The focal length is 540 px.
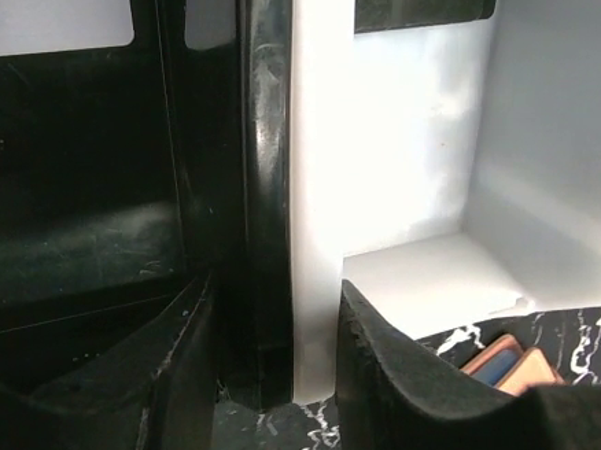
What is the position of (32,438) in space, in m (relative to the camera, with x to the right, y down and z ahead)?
(-0.023, 0.018, 0.044)

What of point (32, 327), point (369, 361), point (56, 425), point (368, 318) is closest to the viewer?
point (56, 425)

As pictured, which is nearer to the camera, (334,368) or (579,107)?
(334,368)

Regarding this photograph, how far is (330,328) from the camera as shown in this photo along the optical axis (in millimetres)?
127

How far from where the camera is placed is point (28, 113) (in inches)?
5.94

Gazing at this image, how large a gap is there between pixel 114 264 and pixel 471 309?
13.0 cm

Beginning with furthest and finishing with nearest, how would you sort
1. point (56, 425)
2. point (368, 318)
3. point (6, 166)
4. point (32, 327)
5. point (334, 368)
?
point (32, 327)
point (6, 166)
point (334, 368)
point (368, 318)
point (56, 425)

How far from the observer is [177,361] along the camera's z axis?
0.287 feet

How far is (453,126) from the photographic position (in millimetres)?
207

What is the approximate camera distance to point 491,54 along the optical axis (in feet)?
0.647

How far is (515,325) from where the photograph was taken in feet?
0.962

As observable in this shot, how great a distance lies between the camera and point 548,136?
18.8cm

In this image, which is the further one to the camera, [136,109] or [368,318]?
[136,109]

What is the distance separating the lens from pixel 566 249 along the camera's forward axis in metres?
0.193

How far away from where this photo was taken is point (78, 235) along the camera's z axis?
0.561 ft

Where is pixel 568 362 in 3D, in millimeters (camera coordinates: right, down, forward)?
(164, 84, 332)

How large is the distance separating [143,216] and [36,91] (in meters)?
0.050

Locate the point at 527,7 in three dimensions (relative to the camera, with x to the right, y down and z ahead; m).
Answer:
(0.076, -0.072, 0.179)

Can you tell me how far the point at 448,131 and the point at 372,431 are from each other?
14.8cm

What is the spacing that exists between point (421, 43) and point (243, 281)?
4.48 inches

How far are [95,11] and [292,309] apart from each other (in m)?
0.099

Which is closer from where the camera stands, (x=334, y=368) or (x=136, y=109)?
(x=334, y=368)

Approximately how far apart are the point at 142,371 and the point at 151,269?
0.351ft
